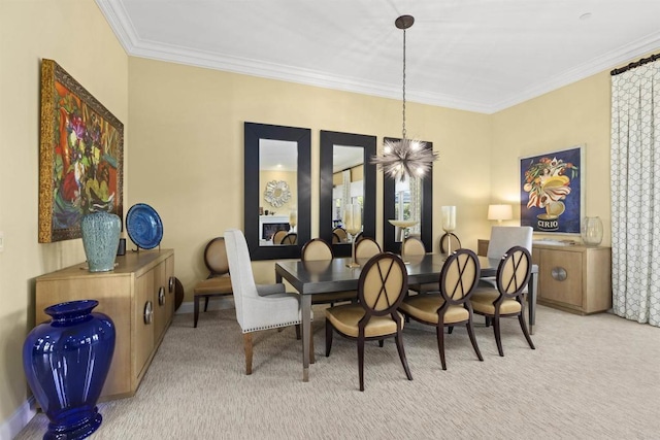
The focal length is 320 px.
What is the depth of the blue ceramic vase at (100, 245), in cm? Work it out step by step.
Edge pixels: (100, 211), (100, 272)
True size ≈ 39.3 cm
Size in the image = 272 - 211 = 61 px
Distance = focal length * true size / size in the image = 320 * 39.3 / 61 = 206.2 cm
